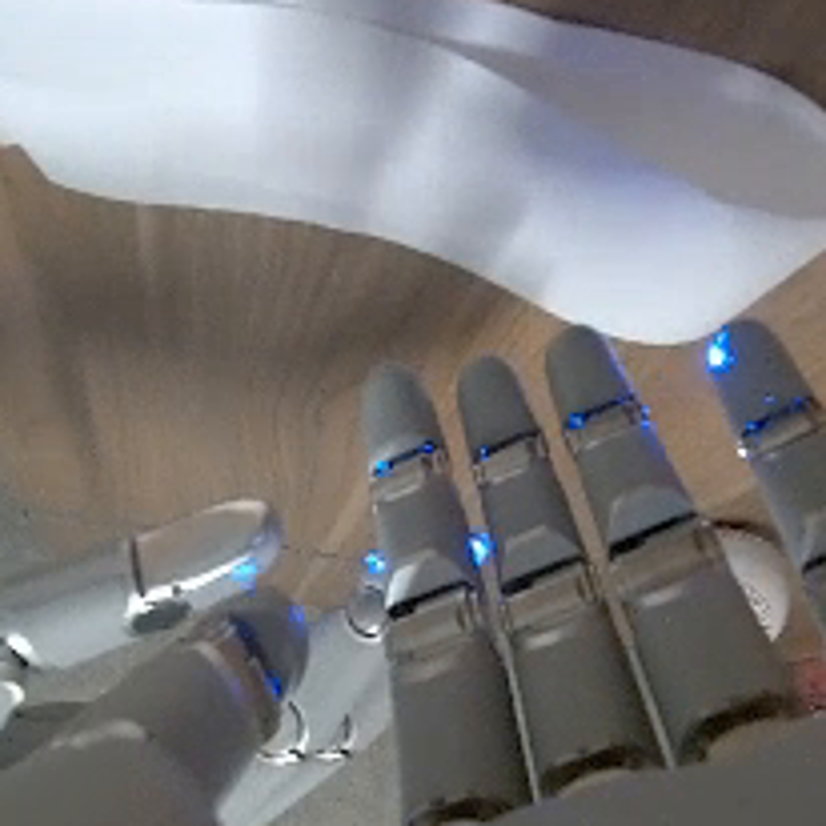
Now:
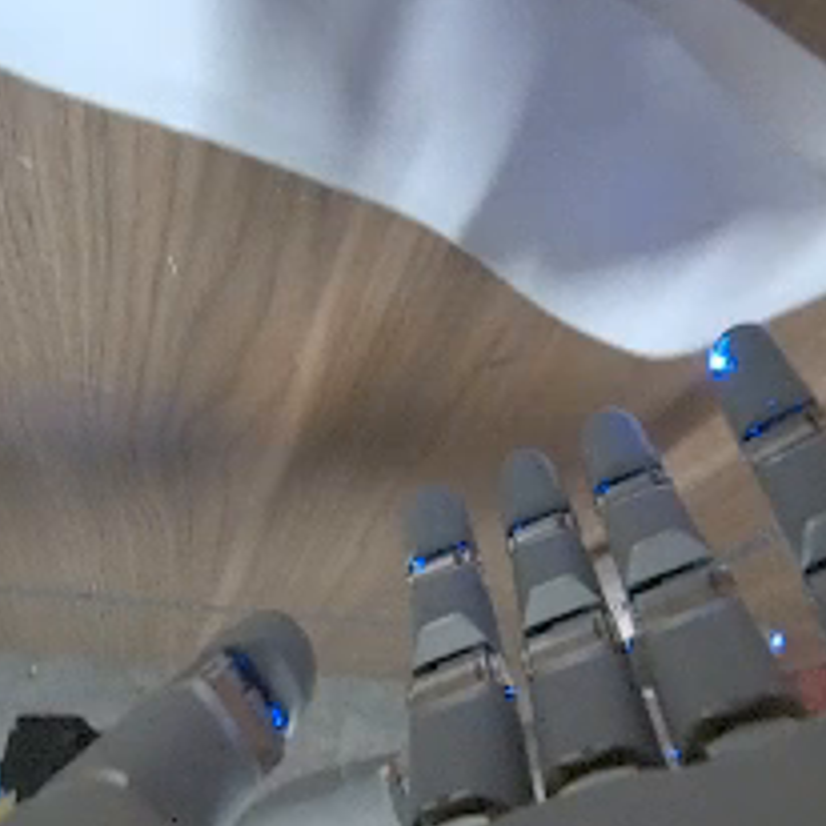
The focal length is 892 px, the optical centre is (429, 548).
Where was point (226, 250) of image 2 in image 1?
[382, 266]
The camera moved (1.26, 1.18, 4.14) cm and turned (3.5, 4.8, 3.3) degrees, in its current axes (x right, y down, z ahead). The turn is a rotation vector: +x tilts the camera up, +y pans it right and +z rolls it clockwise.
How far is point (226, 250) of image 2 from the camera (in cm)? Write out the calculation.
In image 1: (382, 266)
Lens distortion: small, but non-square pixels can throw off triangulation
Estimated depth ≈ 24.6 cm
